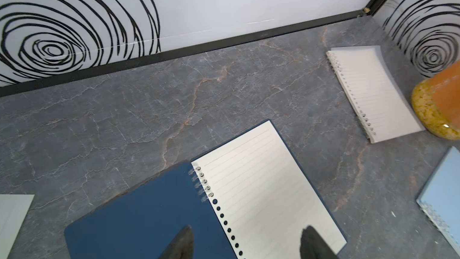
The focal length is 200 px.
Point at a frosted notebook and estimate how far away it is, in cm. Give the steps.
Position in the image: (385, 114)
Endpoints: (351, 46), (398, 136)
Size in the image = sqrt((398 - 351)**2 + (136 - 46)**2) = 102 px
Actual size ~ 20.8 cm
Depth = focal length * actual size / size in the image = 200 * 20.8 / 102 = 40.8 cm
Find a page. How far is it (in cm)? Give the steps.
Position in the image: (269, 202)
Endpoints: (229, 238), (314, 190)
Size in the image = sqrt((314 - 229)**2 + (238 - 190)**2) = 98 px
Actual size ~ 14.3 cm
Depth = focal length * actual size / size in the image = 200 * 14.3 / 98 = 29.2 cm
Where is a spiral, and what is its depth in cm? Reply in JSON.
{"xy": [49, 22], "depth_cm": 26.1}
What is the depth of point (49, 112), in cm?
26.8
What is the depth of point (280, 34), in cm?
46.7
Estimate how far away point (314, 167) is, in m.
0.335
